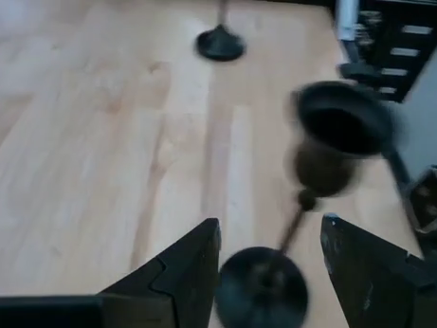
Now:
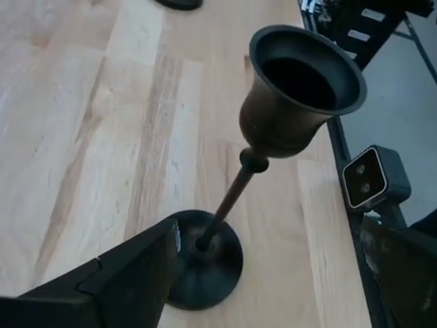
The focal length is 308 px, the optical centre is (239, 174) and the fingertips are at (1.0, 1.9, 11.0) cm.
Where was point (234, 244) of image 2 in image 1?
[298, 279]
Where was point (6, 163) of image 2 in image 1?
[92, 216]
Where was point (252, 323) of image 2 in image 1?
out of view
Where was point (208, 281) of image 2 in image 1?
[274, 317]
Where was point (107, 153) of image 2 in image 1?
[172, 199]
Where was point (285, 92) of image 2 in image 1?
[325, 140]
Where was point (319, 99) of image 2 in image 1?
[356, 138]
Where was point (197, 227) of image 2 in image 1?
[261, 264]
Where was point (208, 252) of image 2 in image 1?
[273, 288]
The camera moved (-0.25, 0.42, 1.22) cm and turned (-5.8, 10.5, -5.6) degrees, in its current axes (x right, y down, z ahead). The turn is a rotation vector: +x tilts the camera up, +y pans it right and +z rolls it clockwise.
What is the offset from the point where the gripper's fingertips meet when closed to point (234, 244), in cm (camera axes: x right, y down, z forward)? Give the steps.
Match in image 1: (298, 279)
Lens distortion: small
Corrected for the turn = (298, 279) rotated by (5.8, -10.5, 5.6) degrees = (232, 246)
Shift in x = 232 - 234 = -2 px, too small to triangulate
Depth ≈ 21.9 cm
Right of the camera = (x - centre x) × depth / focal length = (234 - 239) × 21.9 / 308 = -0.4 cm
Down from the camera = (y - centre y) × depth / focal length = (244 - 174) × 21.9 / 308 = 5.0 cm
From the fingertips = (right, down, depth) - fingertips = (-0.4, 5.0, 21.9) - (1.0, 1.9, 11.0) = (-1.4, 3.1, 10.9) cm
Between the fingers? no
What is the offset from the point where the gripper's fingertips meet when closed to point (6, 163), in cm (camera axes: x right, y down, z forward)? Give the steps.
Match in image 1: (92, 216)
Lens distortion: small
Corrected for the turn = (92, 216) rotated by (5.8, -10.5, 5.6) degrees = (14, 169)
Shift in x = 14 - 6 = 8 px, too small to triangulate
Depth ≈ 21.2 cm
Right of the camera ≈ -16.3 cm
Down from the camera ≈ -0.7 cm
From the fingertips = (right, down, depth) - fingertips = (-16.3, -0.7, 21.2) - (1.0, 1.9, 11.0) = (-17.3, -2.6, 10.2) cm
Between the fingers? no
